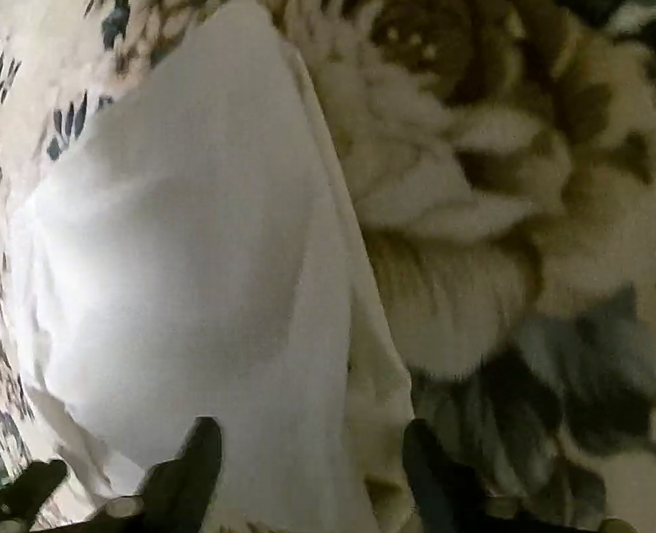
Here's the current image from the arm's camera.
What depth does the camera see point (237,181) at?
roughly 16.3 cm
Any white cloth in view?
yes
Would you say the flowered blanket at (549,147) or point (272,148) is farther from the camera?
point (272,148)
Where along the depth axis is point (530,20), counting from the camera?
roughly 10.9 cm
